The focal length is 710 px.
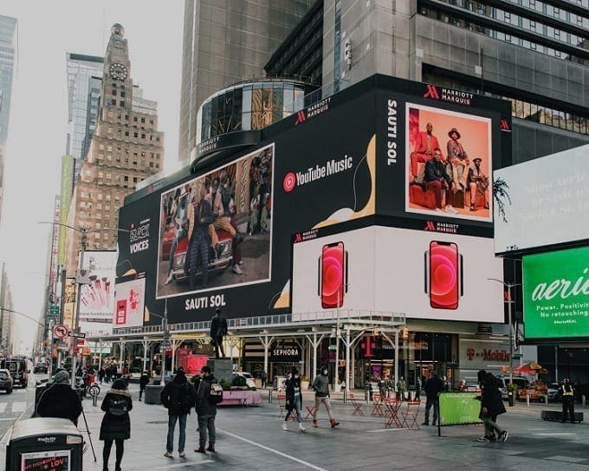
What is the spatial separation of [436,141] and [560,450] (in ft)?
143

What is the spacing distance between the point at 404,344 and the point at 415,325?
185cm

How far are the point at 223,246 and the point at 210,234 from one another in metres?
3.86

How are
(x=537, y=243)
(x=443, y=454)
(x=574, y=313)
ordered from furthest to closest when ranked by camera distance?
(x=537, y=243), (x=574, y=313), (x=443, y=454)

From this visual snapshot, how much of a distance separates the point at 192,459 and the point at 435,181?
45.7 metres

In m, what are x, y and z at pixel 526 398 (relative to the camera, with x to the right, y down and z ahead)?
(15.24, 10.74, 46.59)

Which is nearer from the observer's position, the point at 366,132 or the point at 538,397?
the point at 538,397

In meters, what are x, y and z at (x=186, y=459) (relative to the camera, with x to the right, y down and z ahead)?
(-2.38, 4.95, 15.65)

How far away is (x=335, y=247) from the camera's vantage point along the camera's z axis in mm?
58531

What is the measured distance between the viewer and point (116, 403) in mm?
13445

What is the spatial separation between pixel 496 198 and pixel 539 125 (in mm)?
24374

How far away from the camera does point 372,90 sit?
57.6m

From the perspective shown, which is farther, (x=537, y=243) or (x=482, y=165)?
(x=482, y=165)

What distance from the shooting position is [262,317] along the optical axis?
64.8m

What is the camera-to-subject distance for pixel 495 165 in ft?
200

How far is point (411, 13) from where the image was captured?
73875 millimetres

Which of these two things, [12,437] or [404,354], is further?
[404,354]

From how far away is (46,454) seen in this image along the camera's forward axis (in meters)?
9.09

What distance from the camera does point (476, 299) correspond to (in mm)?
58188

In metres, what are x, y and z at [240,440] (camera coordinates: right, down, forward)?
(-1.47, 5.55, 19.17)

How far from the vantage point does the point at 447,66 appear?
74125mm

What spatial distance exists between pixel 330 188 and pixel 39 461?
52.2m

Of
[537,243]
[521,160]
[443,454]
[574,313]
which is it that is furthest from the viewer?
[521,160]
